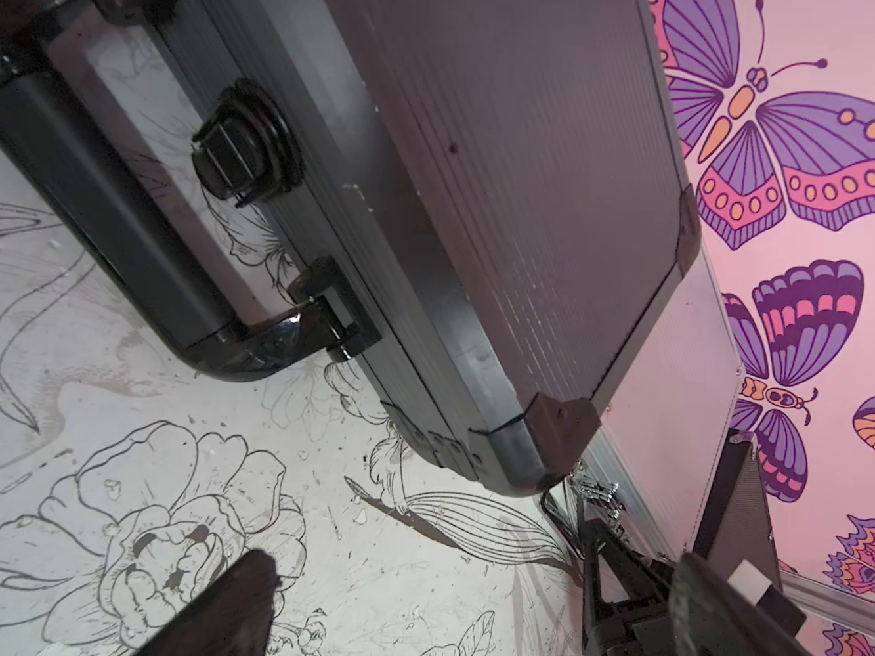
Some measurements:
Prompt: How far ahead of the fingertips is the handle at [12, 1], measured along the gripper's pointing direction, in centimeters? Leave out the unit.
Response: 8.8

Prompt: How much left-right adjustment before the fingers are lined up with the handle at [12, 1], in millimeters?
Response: left by 131

